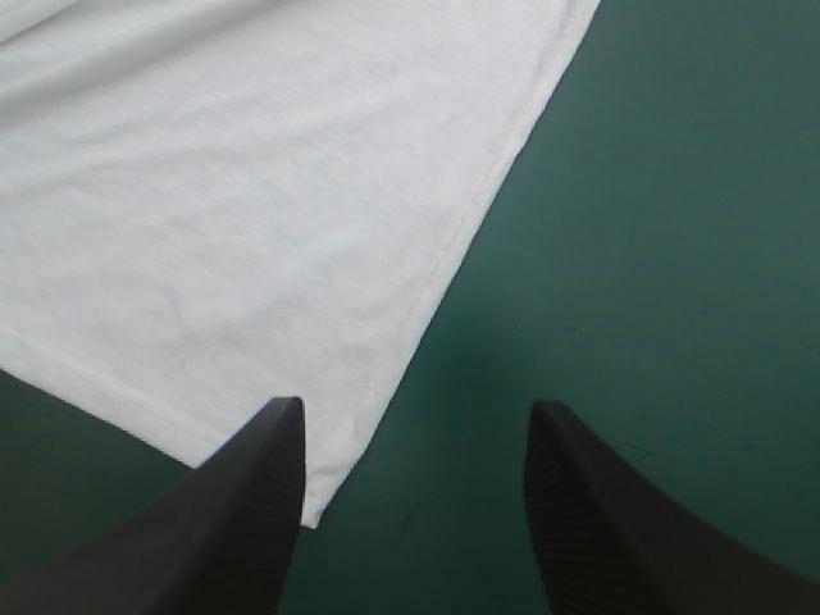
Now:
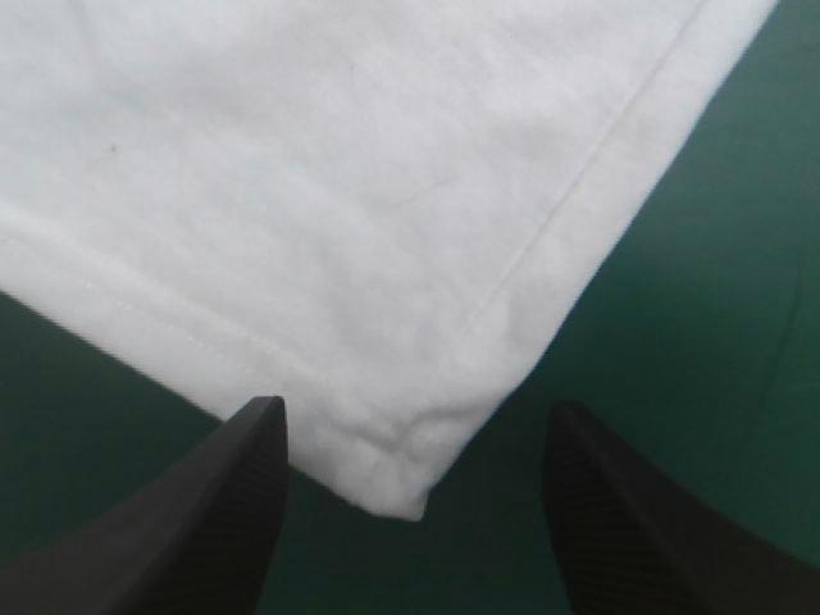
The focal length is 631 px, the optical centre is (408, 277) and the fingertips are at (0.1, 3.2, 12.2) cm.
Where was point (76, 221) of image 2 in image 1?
[162, 394]
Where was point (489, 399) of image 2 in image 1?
[346, 464]
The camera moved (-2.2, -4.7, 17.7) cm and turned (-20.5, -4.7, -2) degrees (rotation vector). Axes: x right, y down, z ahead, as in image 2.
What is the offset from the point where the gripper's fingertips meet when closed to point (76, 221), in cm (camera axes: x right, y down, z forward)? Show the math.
Same point in image 1: (162, 394)
Lens distortion: small
With the camera's turn undone = (162, 394) rotated by (20.5, 4.7, 2) degrees = (220, 158)
Disparity in x = 220 − 76 = 144 px
Pixels from centre = 220 − 408 = -188 px
Depth = (focal length × move right − pixels from centre × move ahead) ÷ disparity = (631 × (-2.2) − (-188) × 17.7) ÷ 144 = (-1388.2 − (-3327.6)) ÷ 144 = 1939.4 ÷ 144 = 13.5 cm
Right of the camera = (x − centre x) × depth ÷ focal length = (76 − 408) × 13.5 ÷ 631 = -7.1 cm
Down from the camera = (y − centre y) × depth ÷ focal length = (221 − 277) × 13.5 ÷ 631 = -1.2 cm
From the fingertips = (right, down, depth) − fingertips = (-7.1, -1.2, 13.5) − (0.1, 3.2, 12.2) = (-7.2, -4.4, 1.3) cm
Would closing now pinch that exact spot? no
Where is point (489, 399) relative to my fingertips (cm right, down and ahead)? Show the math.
Same point in image 1: (346, 464)
Lens distortion: small
With the camera's turn undone = (346, 464) rotated by (20.5, 4.7, 2) degrees = (398, 231)
Disparity in y = 231 − 399 = -168 px
Pixels from centre = 231 − 277 = -46 px
Depth = (focal length × move down − pixels from centre × move ahead) ÷ disparity = (631 × (-4.7) − (-46) × 17.7) ÷ (-168) = (-2965.7 − (-814.2)) ÷ (-168) = -2151.5 ÷ (-168) = 12.8 cm
Right of the camera = (x − centre x) × depth ÷ focal length = (489 − 408) × 12.8 ÷ 631 = 1.6 cm
Down from the camera = (y − centre y) × depth ÷ focal length = (399 − 277) × 12.8 ÷ 631 = 2.5 cm
From the fingertips = (right, down, depth) − fingertips = (1.6, 2.5, 12.8) − (0.1, 3.2, 12.2) = (1.5, -0.7, 0.6) cm
Would closing now pinch that exact spot? maybe
